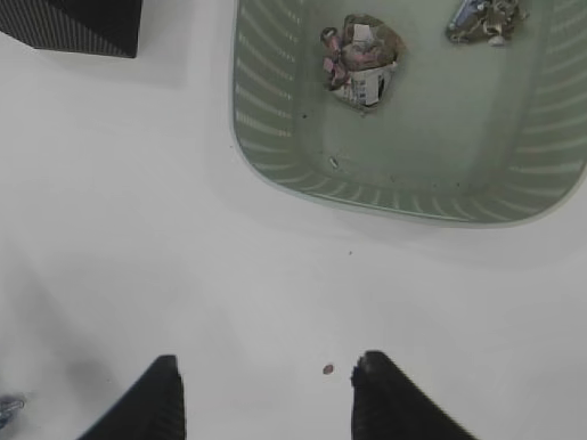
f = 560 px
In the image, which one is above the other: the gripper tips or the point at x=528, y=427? the gripper tips
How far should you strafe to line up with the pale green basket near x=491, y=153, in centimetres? 13 centimetres right
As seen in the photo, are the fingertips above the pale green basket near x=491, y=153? no
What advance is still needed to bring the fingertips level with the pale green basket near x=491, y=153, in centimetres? approx. 20 centimetres
